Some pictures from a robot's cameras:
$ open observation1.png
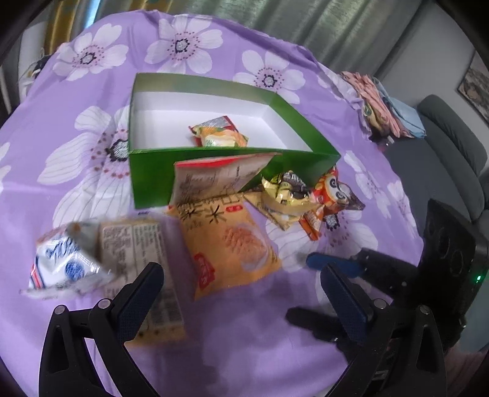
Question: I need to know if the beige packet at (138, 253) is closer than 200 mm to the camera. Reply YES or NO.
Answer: YES

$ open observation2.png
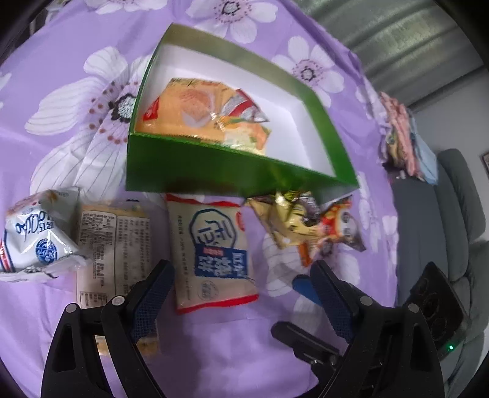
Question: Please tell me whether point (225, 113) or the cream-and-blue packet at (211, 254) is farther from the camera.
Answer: That's point (225, 113).

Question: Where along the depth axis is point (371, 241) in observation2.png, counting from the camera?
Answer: Close to 387 mm.

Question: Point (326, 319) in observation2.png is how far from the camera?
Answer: 201 mm, roughly.

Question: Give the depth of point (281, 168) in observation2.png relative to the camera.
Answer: Around 137 mm.

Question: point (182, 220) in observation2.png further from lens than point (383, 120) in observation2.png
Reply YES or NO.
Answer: NO

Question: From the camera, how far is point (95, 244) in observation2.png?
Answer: About 89 mm.

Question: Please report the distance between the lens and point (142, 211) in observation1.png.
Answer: About 160 mm from the camera.

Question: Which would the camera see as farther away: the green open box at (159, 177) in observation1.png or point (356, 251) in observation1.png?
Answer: Point (356, 251) in observation1.png.

